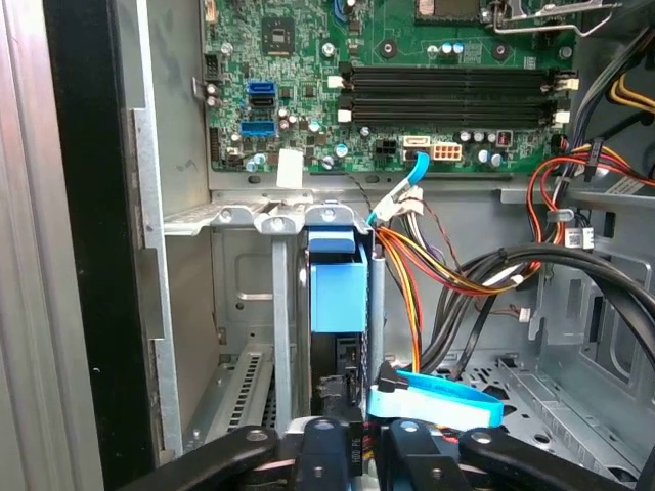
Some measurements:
Depth-wise, which is further back, the point at (x=322, y=444) or the point at (x=399, y=195)? Format: JSON
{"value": "point at (x=399, y=195)"}
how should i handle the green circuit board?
gently, by its edges
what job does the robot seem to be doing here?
working inside a desktop computer
Find the distance between the point at (x=68, y=57) and the camera. I need it in centimeters. Format: JSON
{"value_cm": 11.7}
Camera-to-spot seen at (x=338, y=292) range? I need it in centimeters. Format: JSON
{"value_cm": 15.2}
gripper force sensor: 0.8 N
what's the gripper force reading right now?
0.8 N
Distance of the spot seen at (x=338, y=292) relative to the point at (x=62, y=438)? I need it in centimeters. Format: JSON
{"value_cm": 32.0}
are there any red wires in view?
yes, there are some red wires on the right side.
